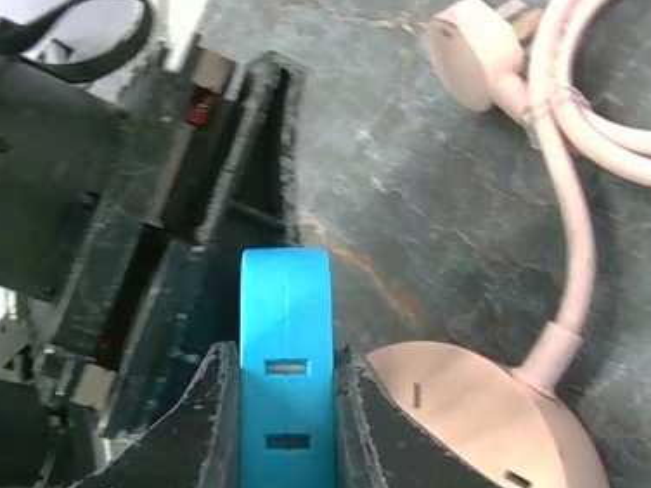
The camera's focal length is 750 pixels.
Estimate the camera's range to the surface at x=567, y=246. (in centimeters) 23.8 centimeters
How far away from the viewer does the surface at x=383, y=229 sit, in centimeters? 28.8 centimeters
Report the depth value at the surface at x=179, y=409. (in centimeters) 10.6 centimeters
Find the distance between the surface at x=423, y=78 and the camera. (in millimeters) 301 millimeters
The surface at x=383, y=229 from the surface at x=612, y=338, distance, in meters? 0.098 meters
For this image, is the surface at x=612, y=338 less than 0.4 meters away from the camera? yes
